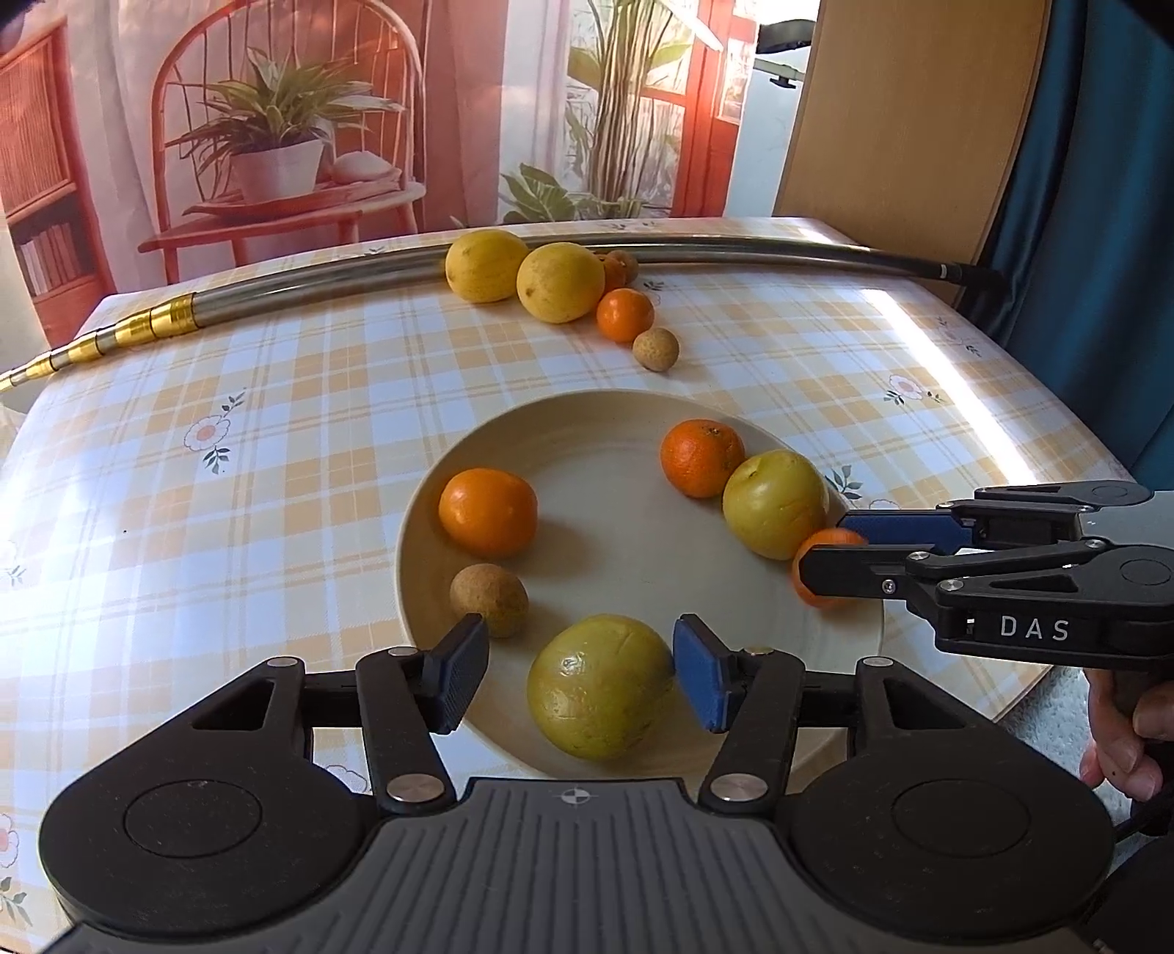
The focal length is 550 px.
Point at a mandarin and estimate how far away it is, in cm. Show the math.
Location: (701, 456)
Edge pixels: (676, 489), (721, 423)
Span in pixels = sqrt((721 - 676)**2 + (489 - 423)**2) = 80 px
Real span ~ 3.8 cm
Distance = focal length * real span / span in pixels = 550 * 3.8 / 80 = 26.1 cm
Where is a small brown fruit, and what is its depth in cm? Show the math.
Location: (656, 348)
Edge pixels: (641, 365), (673, 333)
Span in pixels = sqrt((673 - 641)**2 + (365 - 333)**2) = 45 px
Real span ~ 2.8 cm
Distance = focal length * real span / span in pixels = 550 * 2.8 / 45 = 34.2 cm
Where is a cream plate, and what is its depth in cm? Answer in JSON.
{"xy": [587, 400], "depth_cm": 26.9}
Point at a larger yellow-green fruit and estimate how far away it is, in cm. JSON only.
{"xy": [597, 687], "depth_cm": 13.9}
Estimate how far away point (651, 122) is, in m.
0.695
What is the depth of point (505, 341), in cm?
34.7
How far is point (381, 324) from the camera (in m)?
0.353
